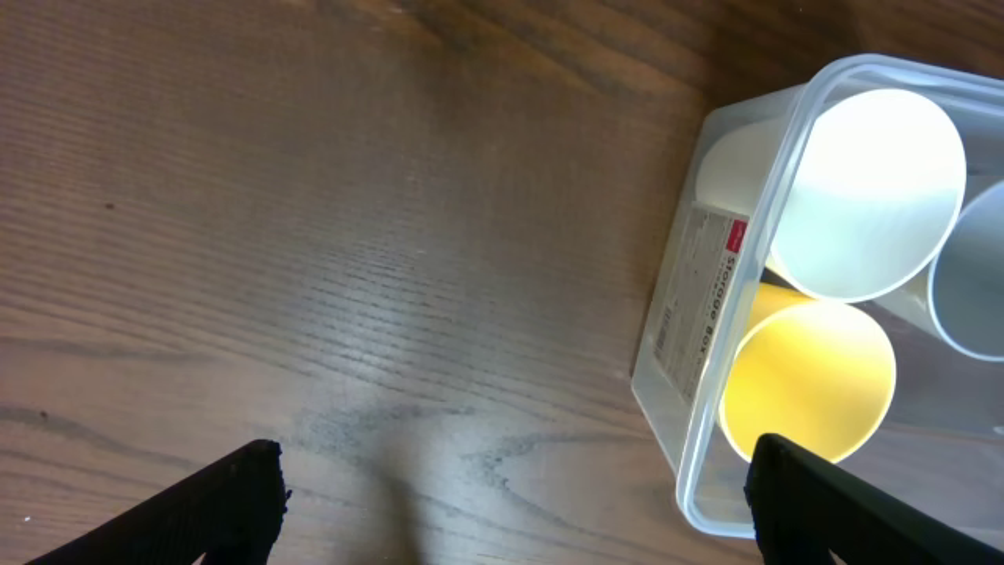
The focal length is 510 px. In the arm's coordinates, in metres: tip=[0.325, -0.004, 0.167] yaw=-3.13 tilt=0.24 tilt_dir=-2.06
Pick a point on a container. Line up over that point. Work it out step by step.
Container: pixel (929, 457)
Spot straight below the gripper: (465, 264)
Gap right in the picture ≈ 0.303 m
Gap up in the picture ≈ -0.135 m
Picture right, in the arm's axes = (cos(yaw), sin(yaw)) = (cos(-3.13), sin(-3.13)) = (-1.000, -0.012)
Picture up, in the arm's axes = (-sin(yaw), cos(yaw)) = (0.012, -1.000)
Move = gap right × picture right + gap up × picture up = 0.303 × (-1.000, -0.012) + (-0.135) × (0.012, -1.000) = (-0.305, 0.131) m
New position = tip + move = (0.325, -0.004) + (-0.305, 0.131) = (0.020, 0.127) m
Length of the move = √((-0.305)² + 0.131²) = 0.332 m
Lined up before moving (within 0.02 m)? 0.332 ≥ 0.02, so no
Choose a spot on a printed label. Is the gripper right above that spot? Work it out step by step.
Printed label: pixel (712, 229)
Spot straight below the gripper: (465, 264)
Gap right in the picture ≈ 0.102 m
Gap up in the picture ≈ 0.026 m
Picture right, in the arm's axes = (cos(yaw), sin(yaw)) = (cos(-3.13), sin(-3.13)) = (-1.000, -0.012)
Picture up, in the arm's axes = (-sin(yaw), cos(yaw)) = (0.012, -1.000)
Move = gap right × picture right + gap up × picture up = 0.102 × (-1.000, -0.012) + 0.026 × (0.012, -1.000) = (-0.102, -0.027) m
New position = tip + move = (0.325, -0.004) + (-0.102, -0.027) = (0.223, -0.031) m
Length of the move = √((-0.102)² + (-0.027)²) = 0.106 m
Lined up (within 0.02 m)? 0.106 ≥ 0.02, so no
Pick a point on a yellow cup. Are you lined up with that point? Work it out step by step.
Yellow cup: pixel (810, 385)
Spot straight below the gripper: (465, 264)
Gap right in the picture ≈ 0.159 m
Gap up in the picture ≈ -0.048 m
Picture right, in the arm's axes = (cos(yaw), sin(yaw)) = (cos(-3.13), sin(-3.13)) = (-1.000, -0.012)
Picture up, in the arm's axes = (-sin(yaw), cos(yaw)) = (0.012, -1.000)
Move = gap right × picture right + gap up × picture up = 0.159 × (-1.000, -0.012) + (-0.048) × (0.012, -1.000) = (-0.160, 0.046) m
New position = tip + move = (0.325, -0.004) + (-0.160, 0.046) = (0.165, 0.042) m
Length of the move = √((-0.160)² + 0.046²) = 0.166 m
Lined up (within 0.02 m)? 0.166 ≥ 0.02, so no
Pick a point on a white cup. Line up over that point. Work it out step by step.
White cup: pixel (873, 206)
Spot straight below the gripper: (465, 264)
Gap right in the picture ≈ 0.153 m
Gap up in the picture ≈ 0.038 m
Picture right, in the arm's axes = (cos(yaw), sin(yaw)) = (cos(-3.13), sin(-3.13)) = (-1.000, -0.012)
Picture up, in the arm's axes = (-sin(yaw), cos(yaw)) = (0.012, -1.000)
Move = gap right × picture right + gap up × picture up = 0.153 × (-1.000, -0.012) + 0.038 × (0.012, -1.000) = (-0.153, -0.040) m
New position = tip + move = (0.325, -0.004) + (-0.153, -0.040) = (0.172, -0.044) m
Length of the move = √((-0.153)² + (-0.040)²) = 0.158 m
Lined up before moving (within 0.02 m)? 0.158 ≥ 0.02, so no
